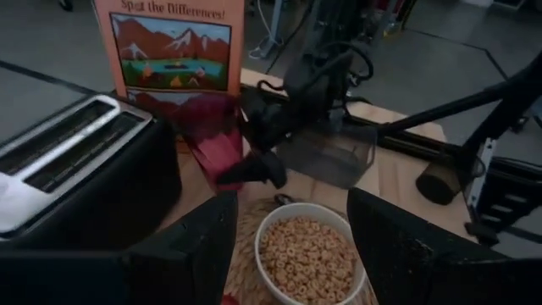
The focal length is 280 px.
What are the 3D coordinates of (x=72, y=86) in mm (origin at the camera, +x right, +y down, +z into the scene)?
(-1406, -478, 1905)

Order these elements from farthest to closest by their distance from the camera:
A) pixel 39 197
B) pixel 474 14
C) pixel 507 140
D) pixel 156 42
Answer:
pixel 474 14 > pixel 507 140 > pixel 156 42 > pixel 39 197

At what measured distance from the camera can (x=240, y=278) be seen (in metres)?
0.399

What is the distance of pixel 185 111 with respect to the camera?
0.491 meters

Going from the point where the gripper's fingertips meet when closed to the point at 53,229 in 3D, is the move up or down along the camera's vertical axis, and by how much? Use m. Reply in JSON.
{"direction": "down", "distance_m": 0.048}

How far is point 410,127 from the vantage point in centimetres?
63.7

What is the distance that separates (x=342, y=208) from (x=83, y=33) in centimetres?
289.3

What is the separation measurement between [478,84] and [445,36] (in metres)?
1.481

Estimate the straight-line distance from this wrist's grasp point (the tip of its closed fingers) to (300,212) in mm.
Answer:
322

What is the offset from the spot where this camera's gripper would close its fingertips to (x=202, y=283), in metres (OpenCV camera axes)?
(-0.027, 0.012, -0.043)

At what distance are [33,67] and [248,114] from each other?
2.409m

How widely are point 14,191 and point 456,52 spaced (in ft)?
15.787

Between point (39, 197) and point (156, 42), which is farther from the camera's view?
point (156, 42)

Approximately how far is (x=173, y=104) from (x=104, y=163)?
20.5 cm

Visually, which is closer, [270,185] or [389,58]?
[270,185]

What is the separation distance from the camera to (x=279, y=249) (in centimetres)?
36.8

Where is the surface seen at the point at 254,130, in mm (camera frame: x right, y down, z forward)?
(-28, -37, 425)

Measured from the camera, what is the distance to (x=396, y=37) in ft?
12.866

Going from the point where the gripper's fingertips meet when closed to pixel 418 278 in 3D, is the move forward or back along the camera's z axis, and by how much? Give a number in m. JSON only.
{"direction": "back", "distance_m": 0.044}

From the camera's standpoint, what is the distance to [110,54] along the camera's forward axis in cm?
40.4

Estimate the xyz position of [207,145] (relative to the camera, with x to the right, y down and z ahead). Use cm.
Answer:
(-10.7, -1.6, 44.8)

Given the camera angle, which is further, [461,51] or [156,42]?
[461,51]

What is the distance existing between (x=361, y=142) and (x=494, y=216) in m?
0.438

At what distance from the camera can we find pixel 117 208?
319 mm

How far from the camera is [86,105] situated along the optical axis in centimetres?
35.5

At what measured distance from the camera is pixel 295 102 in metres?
0.413

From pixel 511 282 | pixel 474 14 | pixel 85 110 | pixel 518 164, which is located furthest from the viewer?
pixel 474 14
